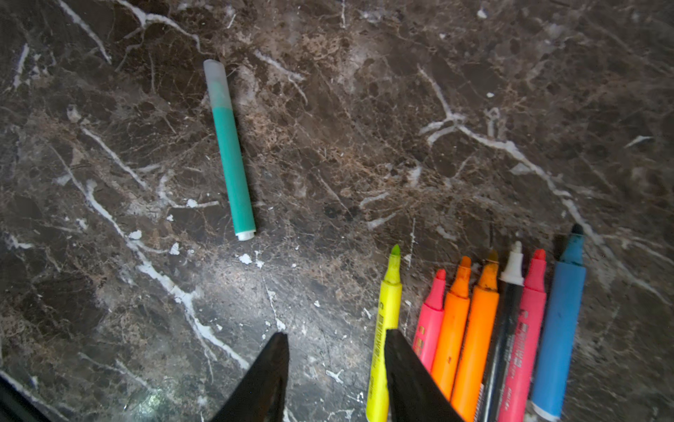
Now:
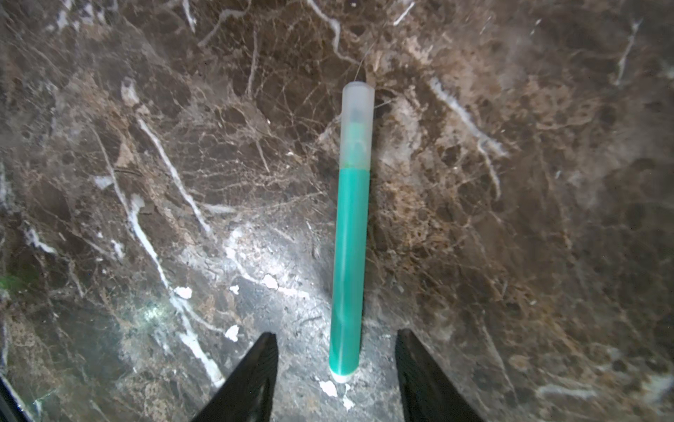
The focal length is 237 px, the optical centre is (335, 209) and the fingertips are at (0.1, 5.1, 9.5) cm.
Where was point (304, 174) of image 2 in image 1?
[198, 127]
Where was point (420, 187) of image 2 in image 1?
[265, 112]
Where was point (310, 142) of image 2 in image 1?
[197, 107]
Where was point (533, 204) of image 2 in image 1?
[325, 100]
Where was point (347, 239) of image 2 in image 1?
[225, 150]
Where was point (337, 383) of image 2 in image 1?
[249, 253]
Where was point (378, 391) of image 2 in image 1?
[275, 246]
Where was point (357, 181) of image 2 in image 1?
[223, 115]
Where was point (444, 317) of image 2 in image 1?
[299, 182]
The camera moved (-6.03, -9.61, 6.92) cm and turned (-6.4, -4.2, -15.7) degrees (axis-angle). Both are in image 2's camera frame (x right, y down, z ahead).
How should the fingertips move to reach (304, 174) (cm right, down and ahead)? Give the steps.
Match in image 1: (198, 127)
Lens distortion: small
Without the rotation = (198, 127) rotated by (6.4, 4.2, 15.7) degrees = (244, 67)
Shift in y = 67 − 174 = -107 px
Pixels from centre = 67 − 209 = -142 px
Depth = (focal length × move down − pixels from centre × move ahead) / shift = (237 × (-9.61) − (-142) × 6.92) / (-107) = (-2277.57 − (-982.64)) / (-107) = -1294.93 / (-107) = 12.1 cm
Right of the camera = (x − centre x) × depth / focal length = (304 − 335) × 12.1 / 237 = -1.6 cm
Down from the camera = (y − centre y) × depth / focal length = (174 − 209) × 12.1 / 237 = -1.8 cm
Offset = (right, down, depth) − fingertips = (-1.6, -1.8, 12.1) − (0.1, 5.1, 9.5) = (-1.7, -6.9, 2.6) cm
Between the fingers? no
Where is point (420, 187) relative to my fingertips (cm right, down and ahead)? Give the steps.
Match in image 1: (265, 112)
Lens distortion: small
Without the rotation = (265, 112) rotated by (6.4, 4.2, 15.7) degrees = (313, 68)
Shift in y = 68 − 187 = -119 px
Pixels from centre = 68 − 209 = -141 px
Depth = (focal length × move down − pixels from centre × move ahead) / shift = (237 × (-9.61) − (-141) × 6.92) / (-119) = (-2277.57 − (-975.72)) / (-119) = -1301.85 / (-119) = 10.9 cm
Right of the camera = (x − centre x) × depth / focal length = (420 − 335) × 10.9 / 237 = 3.9 cm
Down from the camera = (y − centre y) × depth / focal length = (187 − 209) × 10.9 / 237 = -1.0 cm
Offset = (right, down, depth) − fingertips = (3.9, -1.0, 10.9) − (0.1, 5.1, 9.5) = (3.8, -6.1, 1.4) cm
Between the fingers? no
